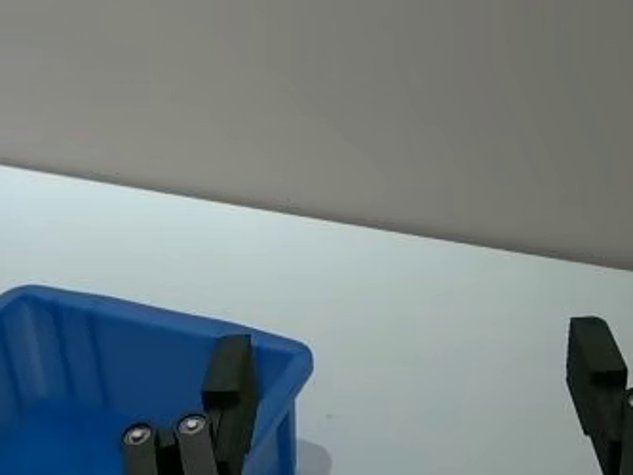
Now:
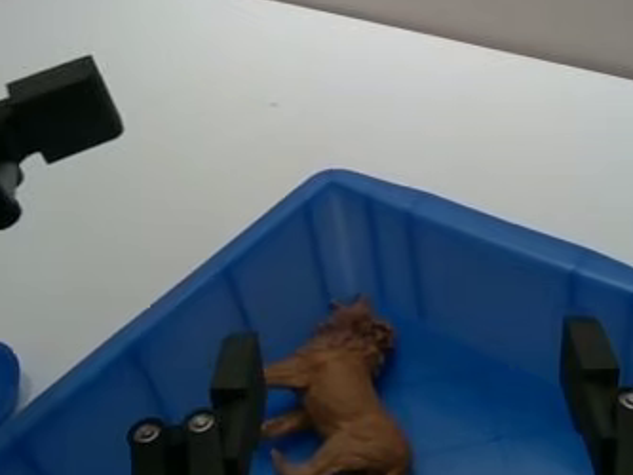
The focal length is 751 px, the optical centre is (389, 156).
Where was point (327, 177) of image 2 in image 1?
[19, 292]
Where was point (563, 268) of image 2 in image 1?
[208, 336]
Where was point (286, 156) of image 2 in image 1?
out of view
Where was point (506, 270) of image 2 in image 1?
[168, 346]
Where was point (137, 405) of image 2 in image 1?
out of view
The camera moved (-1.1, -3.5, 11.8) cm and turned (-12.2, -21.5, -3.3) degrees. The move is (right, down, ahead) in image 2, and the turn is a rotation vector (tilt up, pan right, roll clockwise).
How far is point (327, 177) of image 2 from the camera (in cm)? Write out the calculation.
Same point in image 1: (19, 292)
Lens distortion: small
Corrected for the turn = (19, 292) rotated by (12.2, 21.5, 3.3) degrees = (328, 112)
Disparity in y = 112 - 177 = -65 px
Pixels from centre = 112 - 156 = -44 px
Depth = (focal length · move down - pixels from centre · move ahead) / disparity = (751 · (-3.5) - (-44) · 11.8) / (-65) = (-2628.5 - (-519.2)) / (-65) = -2109.3 / (-65) = 32.5 cm
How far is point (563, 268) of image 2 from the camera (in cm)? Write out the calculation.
Same point in image 1: (208, 336)
Lens distortion: small
Corrected for the turn = (208, 336) rotated by (12.2, 21.5, 3.3) degrees = (491, 167)
Disparity in y = 167 - 268 = -101 px
Pixels from centre = 167 - 156 = 11 px
Depth = (focal length · move down - pixels from centre · move ahead) / disparity = (751 · (-3.5) - 11 · 11.8) / (-101) = (-2628.5 - 129.8) / (-101) = -2758.3 / (-101) = 27.3 cm
